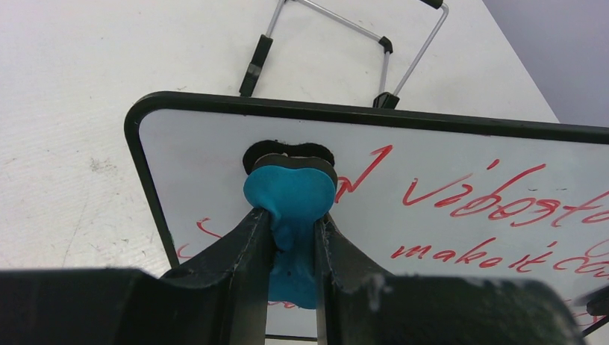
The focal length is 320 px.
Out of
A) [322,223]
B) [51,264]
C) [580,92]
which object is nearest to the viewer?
[322,223]

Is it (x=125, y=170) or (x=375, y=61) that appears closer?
(x=125, y=170)

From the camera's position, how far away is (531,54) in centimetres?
55.0

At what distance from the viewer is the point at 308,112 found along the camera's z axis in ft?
0.421

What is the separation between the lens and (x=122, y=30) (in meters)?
0.316

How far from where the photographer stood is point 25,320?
0.102 feet

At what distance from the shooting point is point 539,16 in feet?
1.725

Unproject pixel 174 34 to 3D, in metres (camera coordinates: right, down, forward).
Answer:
(-0.135, -0.142, 0.333)

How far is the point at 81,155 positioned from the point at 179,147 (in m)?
0.187

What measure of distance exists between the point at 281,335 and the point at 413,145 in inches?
7.54

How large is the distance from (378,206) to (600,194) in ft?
0.344

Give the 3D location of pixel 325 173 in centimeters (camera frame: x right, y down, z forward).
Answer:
(0.8, 0.0, 12.3)

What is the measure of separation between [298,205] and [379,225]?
0.061 m

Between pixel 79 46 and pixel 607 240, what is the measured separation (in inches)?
16.58

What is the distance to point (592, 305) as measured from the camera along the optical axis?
20.2 centimetres

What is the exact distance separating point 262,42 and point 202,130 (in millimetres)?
221

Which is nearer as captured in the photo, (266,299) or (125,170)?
(266,299)

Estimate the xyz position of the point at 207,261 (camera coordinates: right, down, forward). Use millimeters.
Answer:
(-25, 23, 83)

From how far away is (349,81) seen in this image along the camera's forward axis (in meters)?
0.392

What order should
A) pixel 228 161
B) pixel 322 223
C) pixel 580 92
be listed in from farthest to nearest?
pixel 580 92, pixel 228 161, pixel 322 223

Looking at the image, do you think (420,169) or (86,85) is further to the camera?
(86,85)

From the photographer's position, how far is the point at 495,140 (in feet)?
0.441

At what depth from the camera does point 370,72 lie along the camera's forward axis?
408 mm
